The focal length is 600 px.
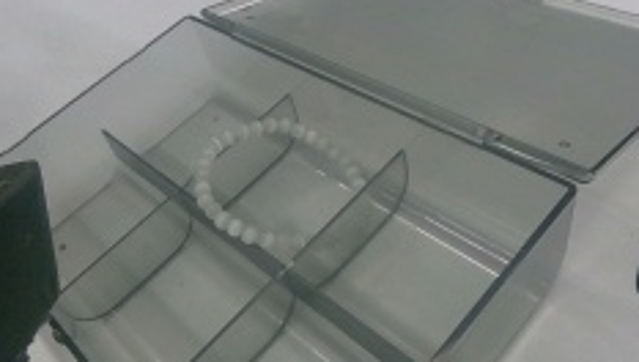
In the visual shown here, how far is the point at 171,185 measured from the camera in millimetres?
228

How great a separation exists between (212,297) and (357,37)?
15.0cm

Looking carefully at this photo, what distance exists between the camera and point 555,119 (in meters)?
0.237

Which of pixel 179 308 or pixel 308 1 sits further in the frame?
pixel 308 1

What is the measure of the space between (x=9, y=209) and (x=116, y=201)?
199mm

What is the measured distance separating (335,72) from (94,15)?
228mm

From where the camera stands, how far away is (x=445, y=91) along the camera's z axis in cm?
26.0

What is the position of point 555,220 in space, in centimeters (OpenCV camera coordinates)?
(6.1, 1.0, 15.6)

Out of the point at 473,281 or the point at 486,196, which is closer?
the point at 473,281

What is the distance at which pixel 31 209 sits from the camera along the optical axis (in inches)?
2.93

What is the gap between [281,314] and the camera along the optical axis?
0.662ft

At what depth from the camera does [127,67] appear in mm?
250

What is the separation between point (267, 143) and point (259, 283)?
2.32 inches

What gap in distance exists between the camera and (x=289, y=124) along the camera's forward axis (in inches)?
9.34

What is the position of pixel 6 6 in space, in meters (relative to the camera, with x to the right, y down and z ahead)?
(-0.219, -0.122, 0.410)

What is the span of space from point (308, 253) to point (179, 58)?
0.408 ft

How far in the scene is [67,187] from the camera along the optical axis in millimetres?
254

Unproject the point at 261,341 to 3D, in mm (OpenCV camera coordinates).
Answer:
(-19, 54, 199)

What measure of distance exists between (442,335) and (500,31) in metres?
0.154

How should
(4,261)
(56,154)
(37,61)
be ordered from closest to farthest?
1. (4,261)
2. (56,154)
3. (37,61)

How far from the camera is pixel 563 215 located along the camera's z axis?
15.9 centimetres

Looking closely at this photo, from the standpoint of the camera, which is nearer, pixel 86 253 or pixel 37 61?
pixel 86 253

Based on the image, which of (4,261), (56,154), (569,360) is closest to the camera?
(4,261)
